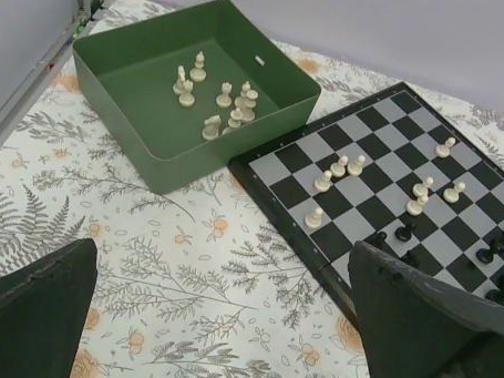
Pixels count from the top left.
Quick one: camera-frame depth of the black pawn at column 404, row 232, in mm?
Approximately 422 mm.
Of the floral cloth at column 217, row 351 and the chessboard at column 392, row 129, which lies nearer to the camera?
The floral cloth.
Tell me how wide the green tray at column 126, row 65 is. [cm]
Approximately 20.6 cm.
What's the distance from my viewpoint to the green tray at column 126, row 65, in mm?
Approximately 512 mm.
